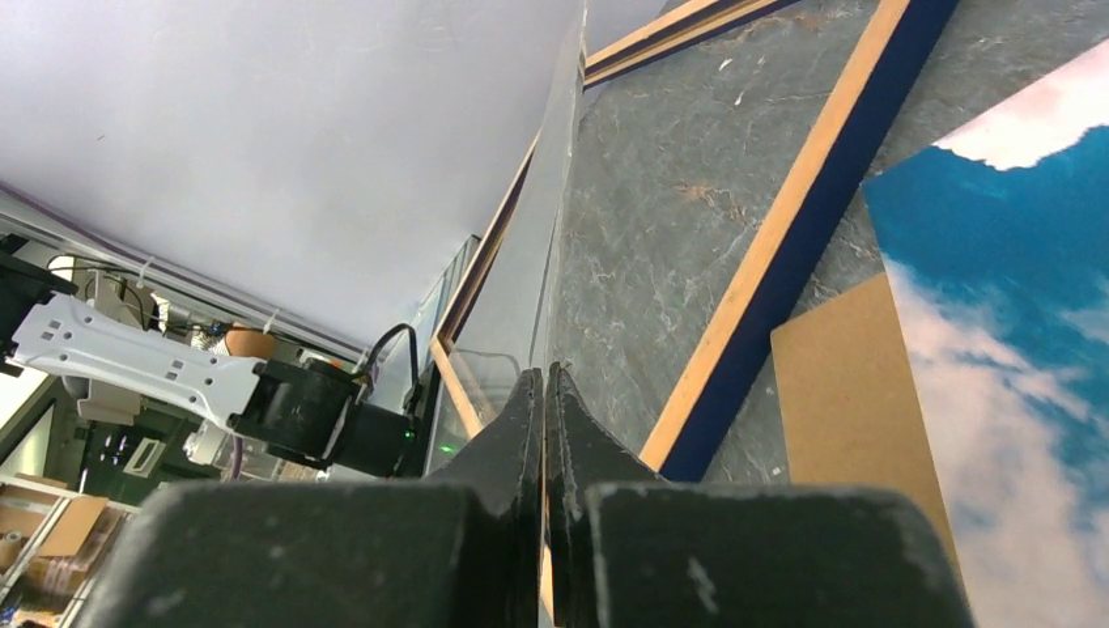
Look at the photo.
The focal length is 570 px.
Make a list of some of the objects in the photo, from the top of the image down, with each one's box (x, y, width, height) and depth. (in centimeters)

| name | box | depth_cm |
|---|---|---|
| brown cardboard sheet | [35, 496, 74, 61] | 274.1 |
| cardboard box | [24, 497, 99, 98] | 263.7 |

